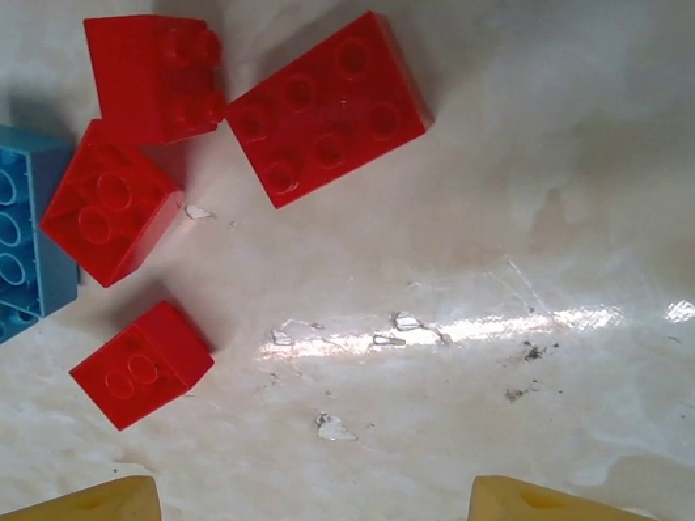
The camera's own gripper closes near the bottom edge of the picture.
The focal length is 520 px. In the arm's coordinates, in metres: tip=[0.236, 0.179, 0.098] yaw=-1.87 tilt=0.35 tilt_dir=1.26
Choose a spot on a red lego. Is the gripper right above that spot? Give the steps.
Red lego: pixel (156, 62)
Where the gripper would land: (407, 301)
Gap right in the picture ~ -0.064 m
Gap up in the picture ~ 0.072 m
Picture right, in the arm's axes = (cos(yaw), sin(yaw)) = (cos(-1.87), sin(-1.87)) = (-0.295, -0.956)
Picture up, in the arm's axes = (-sin(yaw), cos(yaw)) = (0.956, -0.295)
Move = gap right * picture right + gap up * picture up = -0.064 * (-0.295, -0.956) + 0.072 * (0.956, -0.295) = (0.088, 0.040) m
New position = tip + move = (0.236, 0.179) + (0.088, 0.040) = (0.324, 0.219) m
Length of the move = sqrt(0.088**2 + 0.040**2) = 0.097 m
Lined up (within 0.02 m)? 0.097 >= 0.02, so no
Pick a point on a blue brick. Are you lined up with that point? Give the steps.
Blue brick: pixel (13, 166)
Where the gripper would land: (407, 301)
Gap right in the picture ~ -0.134 m
Gap up in the picture ~ 0.040 m
Picture right, in the arm's axes = (cos(yaw), sin(yaw)) = (cos(-1.87), sin(-1.87)) = (-0.295, -0.956)
Picture up, in the arm's axes = (-sin(yaw), cos(yaw)) = (0.956, -0.295)
Move = gap right * picture right + gap up * picture up = -0.134 * (-0.295, -0.956) + 0.040 * (0.956, -0.295) = (0.078, 0.116) m
New position = tip + move = (0.236, 0.179) + (0.078, 0.116) = (0.314, 0.295) m
Length of the move = sqrt(0.078**2 + 0.116**2) = 0.140 m
Lined up (within 0.02 m)? 0.140 >= 0.02, so no
